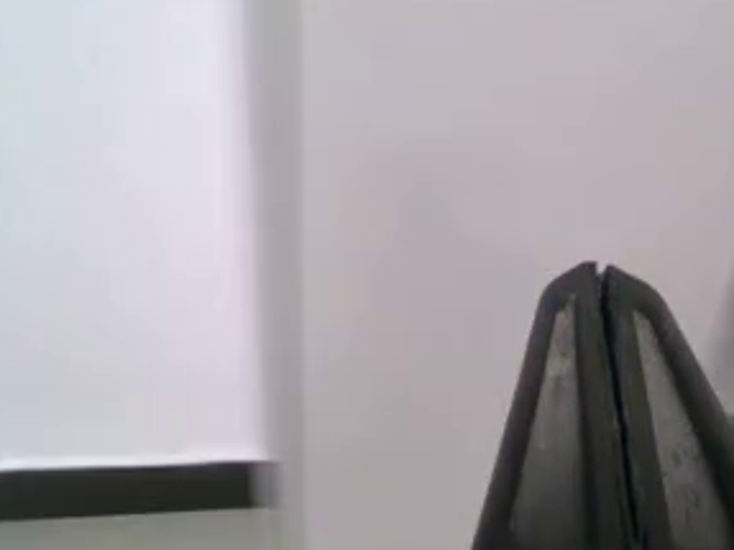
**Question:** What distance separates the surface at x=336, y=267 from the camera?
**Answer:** 42.3 centimetres

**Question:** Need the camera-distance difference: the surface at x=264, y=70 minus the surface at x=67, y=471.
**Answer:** -46.4 centimetres

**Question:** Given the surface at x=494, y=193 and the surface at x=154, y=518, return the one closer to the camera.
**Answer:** the surface at x=494, y=193

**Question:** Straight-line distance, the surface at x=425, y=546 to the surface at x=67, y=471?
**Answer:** 42.0 centimetres

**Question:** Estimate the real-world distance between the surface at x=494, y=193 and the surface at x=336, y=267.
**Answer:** 8.8 centimetres

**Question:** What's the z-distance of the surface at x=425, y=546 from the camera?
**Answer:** 55.3 centimetres

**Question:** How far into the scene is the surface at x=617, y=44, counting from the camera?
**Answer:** 39.3 centimetres

